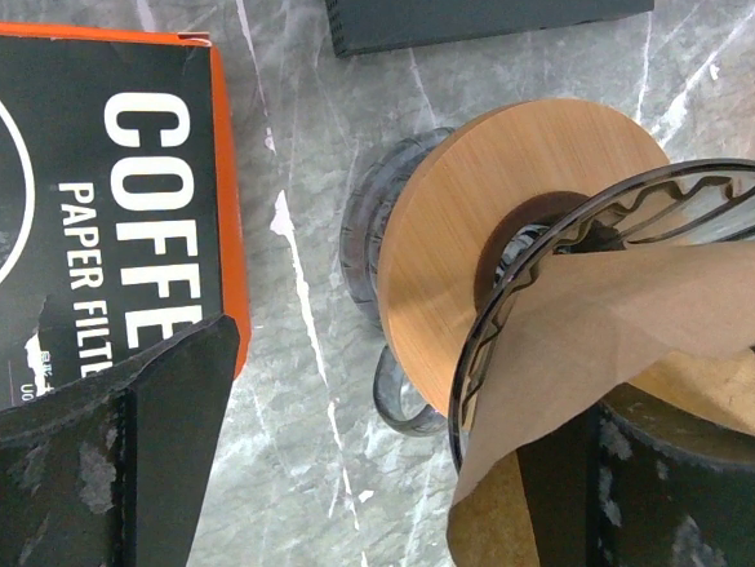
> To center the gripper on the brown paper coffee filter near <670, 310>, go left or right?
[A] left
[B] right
[B] right
